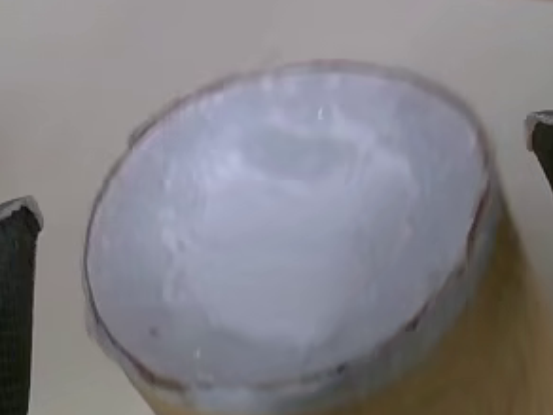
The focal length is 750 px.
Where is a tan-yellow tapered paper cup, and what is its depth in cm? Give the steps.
Pixel: (313, 290)
Endpoints: (128, 374), (517, 241)
Apparent size = √((517 − 128)² + (374 − 241)²) = 411 px
True size ≈ 4.9 cm
Depth = focal length × true size / apparent size = 750 × 4.9 / 411 = 8.9 cm
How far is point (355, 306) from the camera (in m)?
0.081
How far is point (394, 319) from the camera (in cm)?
7.8
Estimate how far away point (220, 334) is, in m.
0.084
